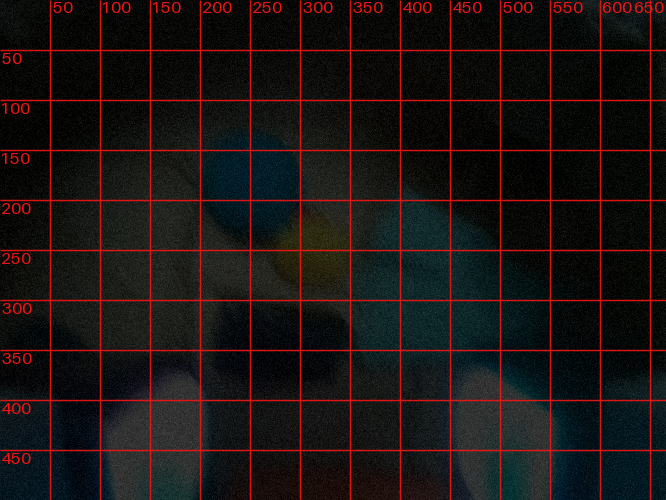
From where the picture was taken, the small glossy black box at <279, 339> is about 0.114 m away.
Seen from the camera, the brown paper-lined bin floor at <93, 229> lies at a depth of 0.145 m.
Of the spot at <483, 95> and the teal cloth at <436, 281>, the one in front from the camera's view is the spot at <483, 95>.
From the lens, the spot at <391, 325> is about 0.146 m away.
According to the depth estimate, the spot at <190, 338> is 0.144 m from the camera.
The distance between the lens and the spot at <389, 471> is 0.144 m.
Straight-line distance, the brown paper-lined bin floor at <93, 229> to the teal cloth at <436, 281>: 0.149 m.
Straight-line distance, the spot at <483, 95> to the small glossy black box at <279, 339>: 0.108 m.
